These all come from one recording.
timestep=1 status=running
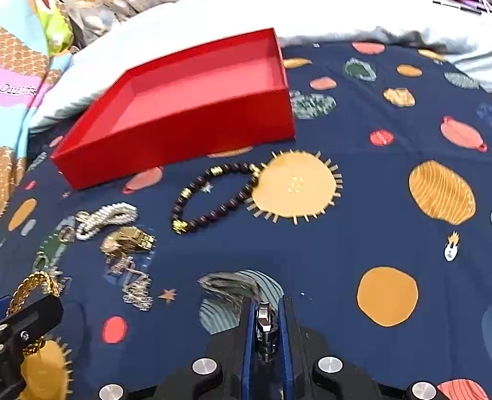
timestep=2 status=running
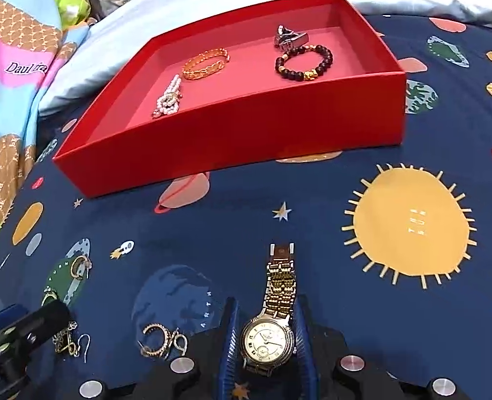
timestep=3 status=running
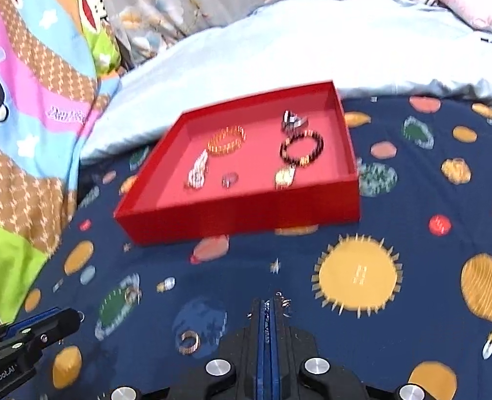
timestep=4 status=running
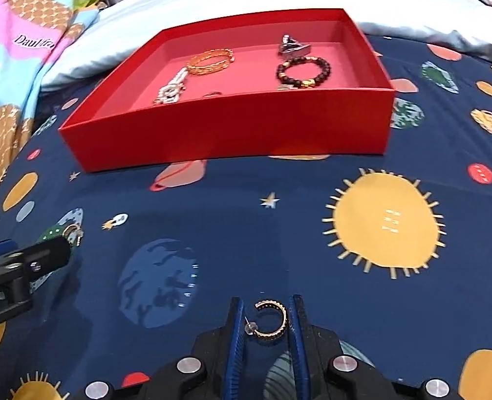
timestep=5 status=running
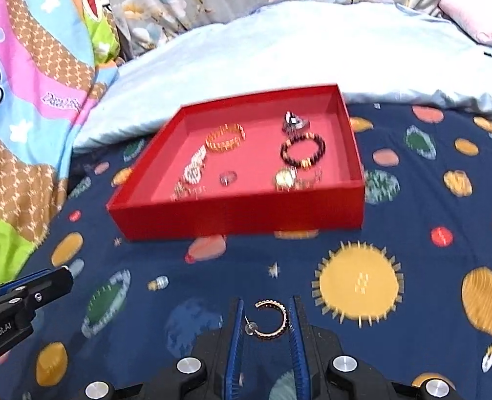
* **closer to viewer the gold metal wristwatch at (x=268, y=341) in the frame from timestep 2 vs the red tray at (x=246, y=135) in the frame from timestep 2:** The gold metal wristwatch
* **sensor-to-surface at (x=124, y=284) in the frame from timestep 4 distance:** 16.1 centimetres
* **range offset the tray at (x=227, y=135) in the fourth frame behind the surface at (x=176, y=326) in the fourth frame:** 5.7 centimetres
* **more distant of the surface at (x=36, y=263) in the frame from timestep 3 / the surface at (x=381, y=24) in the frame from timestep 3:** The surface at (x=381, y=24) in the frame from timestep 3
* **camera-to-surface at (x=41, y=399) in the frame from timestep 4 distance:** 11.6 centimetres
